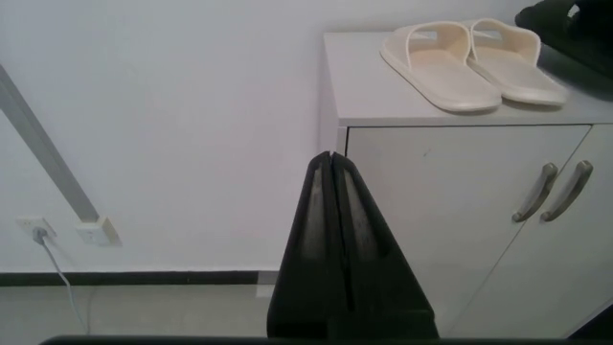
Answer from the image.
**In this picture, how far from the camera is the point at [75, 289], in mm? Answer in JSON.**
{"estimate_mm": 879}

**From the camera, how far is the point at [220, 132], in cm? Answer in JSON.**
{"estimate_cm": 58.5}

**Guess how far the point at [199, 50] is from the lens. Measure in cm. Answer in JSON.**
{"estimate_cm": 49.3}

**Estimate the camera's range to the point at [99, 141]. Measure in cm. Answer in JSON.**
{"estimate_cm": 58.9}

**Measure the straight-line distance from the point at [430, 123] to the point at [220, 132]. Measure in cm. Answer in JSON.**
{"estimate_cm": 41.2}

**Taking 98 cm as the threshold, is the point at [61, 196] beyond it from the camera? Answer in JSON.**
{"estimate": false}

